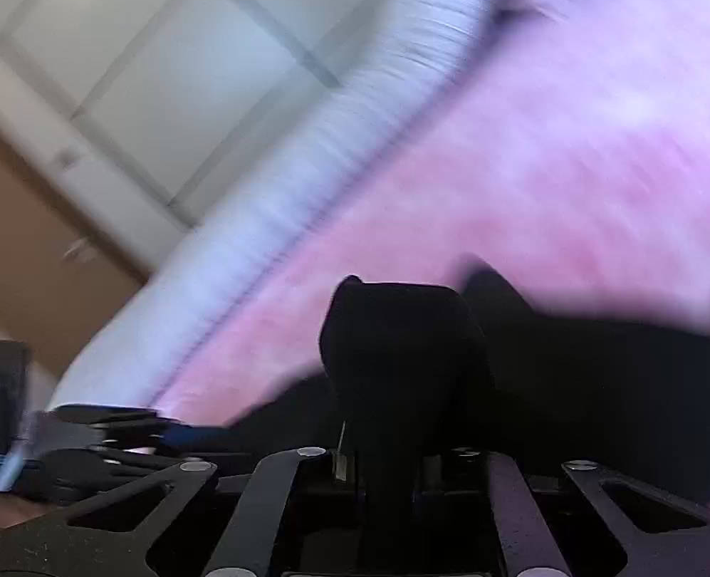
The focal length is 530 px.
How far off is point column 25, row 323 from point column 112, row 100 in cm? Return JSON.
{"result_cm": 113}
In three-dimensional space, how far apart are point column 29, row 149 and point column 217, row 92 in cm? Return JSON.
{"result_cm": 91}
Estimate the camera's range to point column 29, row 149. (Unit: cm) Return JSON.
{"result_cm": 198}
What distance separates point column 98, row 134 from the camera in cm? Return JSON.
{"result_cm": 202}
Am I right that point column 112, row 100 is closer to the camera than point column 86, row 518, or not? Return JSON.
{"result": false}
Compute the depth of point column 217, row 92 in camera coordinates. (Unit: cm) Return JSON.
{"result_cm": 202}
